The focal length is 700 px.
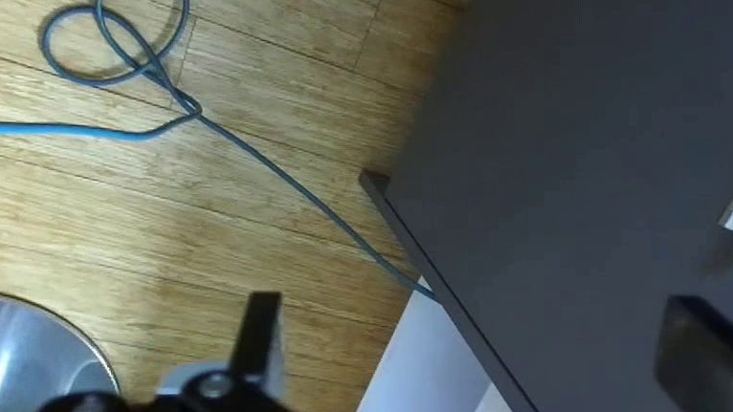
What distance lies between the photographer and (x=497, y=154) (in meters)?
0.796

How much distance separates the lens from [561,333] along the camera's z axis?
582 mm

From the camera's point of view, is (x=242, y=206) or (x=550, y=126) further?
(x=242, y=206)

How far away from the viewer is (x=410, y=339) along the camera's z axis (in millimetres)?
1157

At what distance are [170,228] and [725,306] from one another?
2.744 feet

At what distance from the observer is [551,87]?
2.423 feet

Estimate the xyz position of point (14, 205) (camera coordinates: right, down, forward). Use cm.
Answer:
(-51.8, -0.1, 101.5)

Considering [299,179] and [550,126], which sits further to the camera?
[299,179]

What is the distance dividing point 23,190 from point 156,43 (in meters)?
0.293

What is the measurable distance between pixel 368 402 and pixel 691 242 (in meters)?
0.797

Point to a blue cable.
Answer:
[33,125]

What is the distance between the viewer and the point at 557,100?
722 millimetres

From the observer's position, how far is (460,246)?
0.797m

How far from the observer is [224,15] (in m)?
0.988

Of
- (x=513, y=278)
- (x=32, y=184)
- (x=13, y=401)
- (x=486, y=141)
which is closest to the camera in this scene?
(x=513, y=278)

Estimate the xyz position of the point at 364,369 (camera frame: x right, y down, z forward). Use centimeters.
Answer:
(-0.5, 30.4, 128.8)

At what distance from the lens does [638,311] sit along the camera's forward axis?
51.5cm

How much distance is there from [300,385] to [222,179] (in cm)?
42.8
